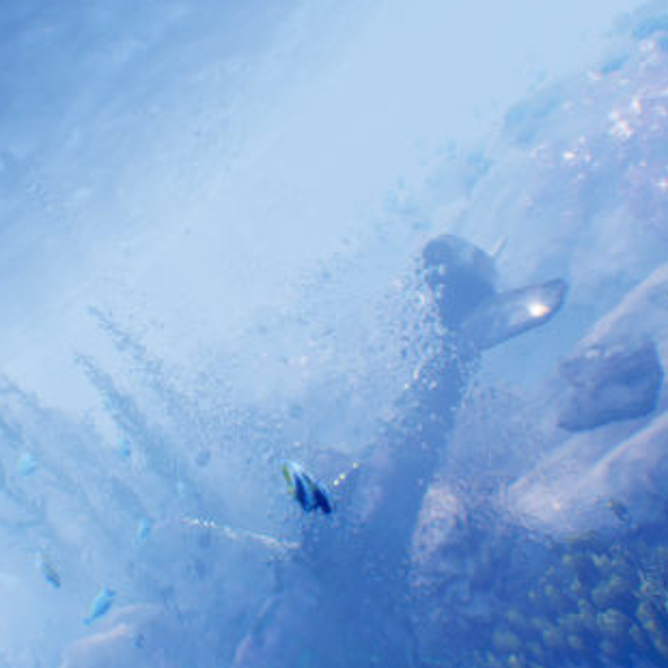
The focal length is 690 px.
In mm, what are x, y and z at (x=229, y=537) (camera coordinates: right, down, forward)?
(-2417, 4408, 15438)

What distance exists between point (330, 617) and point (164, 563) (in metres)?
5.71

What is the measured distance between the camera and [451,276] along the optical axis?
1441cm

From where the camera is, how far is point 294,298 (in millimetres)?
42984

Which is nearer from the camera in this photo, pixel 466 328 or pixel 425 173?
pixel 466 328

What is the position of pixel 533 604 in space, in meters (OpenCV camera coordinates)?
(2.36, 3.34, 9.74)

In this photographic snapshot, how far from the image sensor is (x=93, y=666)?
14.8m

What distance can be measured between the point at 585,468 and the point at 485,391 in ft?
13.9

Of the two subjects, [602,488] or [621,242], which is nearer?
[602,488]

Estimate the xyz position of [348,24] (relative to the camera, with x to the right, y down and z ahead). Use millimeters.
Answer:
(688, -19733, 43147)

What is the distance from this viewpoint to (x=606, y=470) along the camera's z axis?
9.74 metres

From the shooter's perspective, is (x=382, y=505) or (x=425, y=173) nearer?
(x=382, y=505)

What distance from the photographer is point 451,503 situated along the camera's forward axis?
1046 cm

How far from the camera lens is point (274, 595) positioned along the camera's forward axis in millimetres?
11645

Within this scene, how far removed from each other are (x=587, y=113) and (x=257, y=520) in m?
18.3

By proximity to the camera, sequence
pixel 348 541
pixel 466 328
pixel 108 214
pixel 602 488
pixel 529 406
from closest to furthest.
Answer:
pixel 602 488 → pixel 348 541 → pixel 529 406 → pixel 466 328 → pixel 108 214

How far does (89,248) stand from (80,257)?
763mm

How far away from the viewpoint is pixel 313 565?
11.7 meters

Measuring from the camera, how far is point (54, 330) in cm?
5554

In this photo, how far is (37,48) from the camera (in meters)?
14.5

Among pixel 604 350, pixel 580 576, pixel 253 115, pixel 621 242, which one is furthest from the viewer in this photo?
pixel 253 115

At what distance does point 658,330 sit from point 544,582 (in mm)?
5109

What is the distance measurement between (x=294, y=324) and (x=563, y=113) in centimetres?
1901
